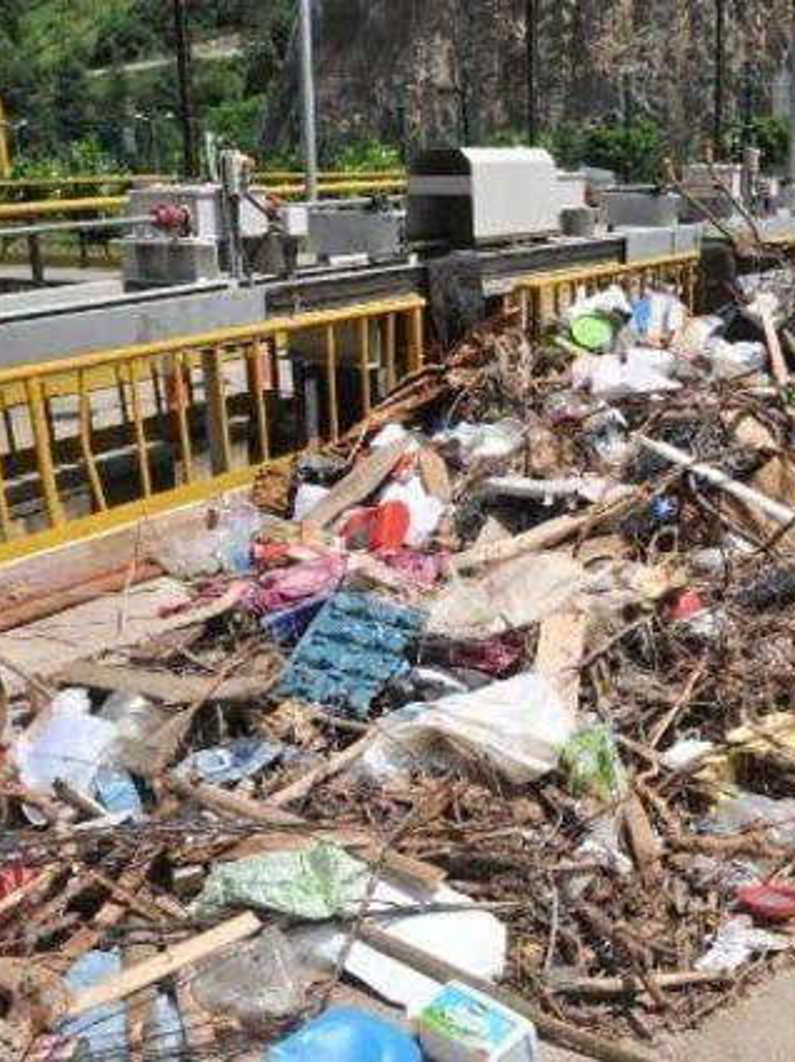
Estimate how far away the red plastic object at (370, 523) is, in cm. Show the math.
Edges: (340, 529), (409, 528)
Actual span ≈ 38.6 cm
Apparent span = √((409 - 340)² + (529 - 528)²) = 69 px
Focal length ≈ 1300 px
Distance = focal length · actual span / apparent span = 1300 · 38.6 / 69 = 727.2 cm
